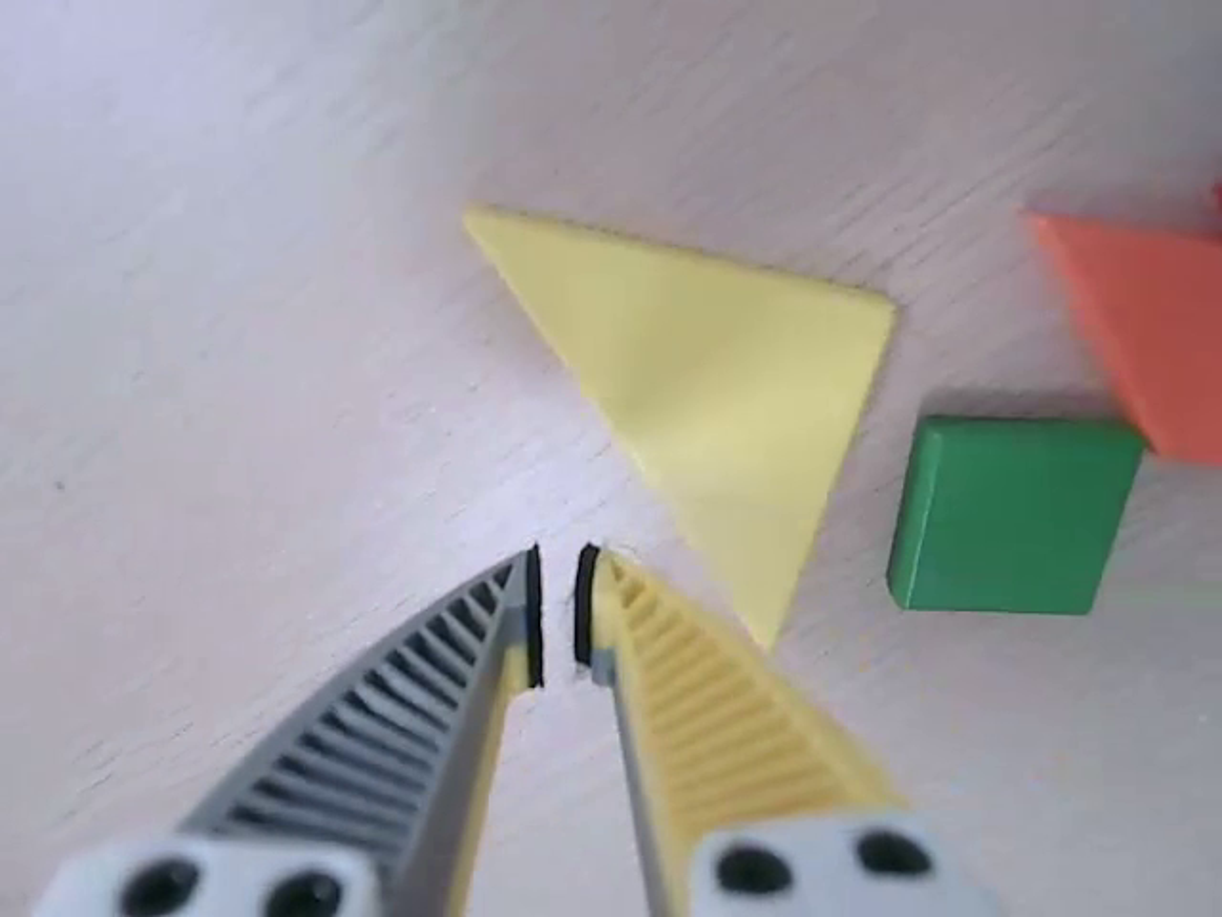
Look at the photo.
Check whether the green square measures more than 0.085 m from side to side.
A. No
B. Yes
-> A
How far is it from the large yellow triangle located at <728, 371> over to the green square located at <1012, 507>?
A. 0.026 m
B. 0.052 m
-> B
